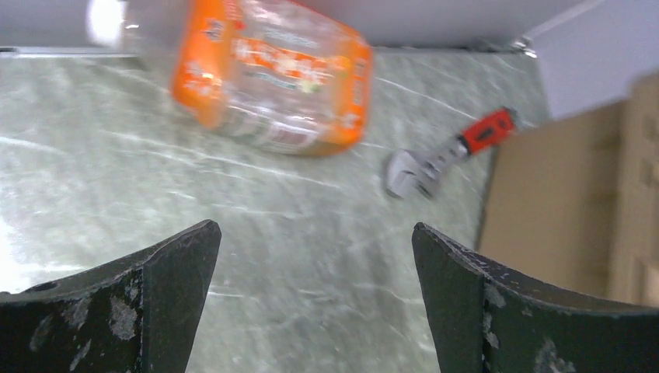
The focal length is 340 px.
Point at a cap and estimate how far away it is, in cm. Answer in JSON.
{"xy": [110, 21], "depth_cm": 20.4}
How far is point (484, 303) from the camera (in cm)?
8.1
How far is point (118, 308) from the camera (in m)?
0.078
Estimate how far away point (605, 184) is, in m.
0.277
